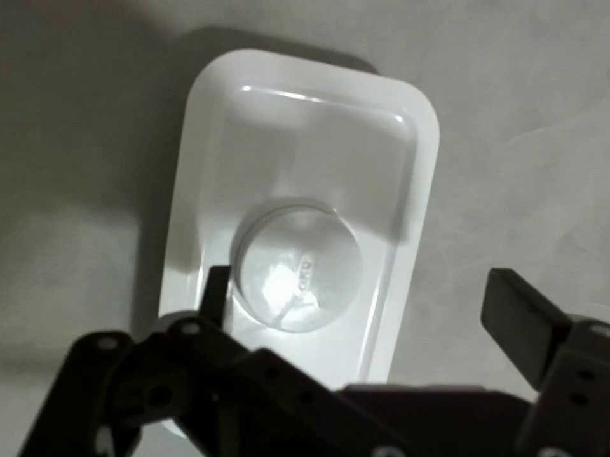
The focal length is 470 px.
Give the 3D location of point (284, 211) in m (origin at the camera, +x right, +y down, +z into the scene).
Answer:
(-0.008, -0.007, 0.181)

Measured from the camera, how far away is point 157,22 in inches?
7.29

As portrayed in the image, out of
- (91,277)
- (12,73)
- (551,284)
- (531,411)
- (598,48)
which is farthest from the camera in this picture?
(551,284)

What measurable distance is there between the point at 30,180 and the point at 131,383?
120 mm

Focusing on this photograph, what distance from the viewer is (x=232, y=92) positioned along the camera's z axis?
0.169 m

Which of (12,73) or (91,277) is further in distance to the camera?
(91,277)

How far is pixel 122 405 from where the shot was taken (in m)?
0.097

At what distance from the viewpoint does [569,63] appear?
0.248 metres

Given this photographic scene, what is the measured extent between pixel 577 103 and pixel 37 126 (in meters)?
0.261

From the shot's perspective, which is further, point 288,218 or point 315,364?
point 315,364

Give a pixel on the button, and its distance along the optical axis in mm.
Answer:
[300,270], 184 mm

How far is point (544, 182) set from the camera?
0.259 metres

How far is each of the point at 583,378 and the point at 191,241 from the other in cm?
13.0

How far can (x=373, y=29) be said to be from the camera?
0.703 ft

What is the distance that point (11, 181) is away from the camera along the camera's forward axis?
0.181 meters

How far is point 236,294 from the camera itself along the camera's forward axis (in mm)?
183

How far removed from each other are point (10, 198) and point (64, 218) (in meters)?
0.021

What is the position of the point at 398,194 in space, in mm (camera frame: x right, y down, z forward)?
(39, -14, 198)
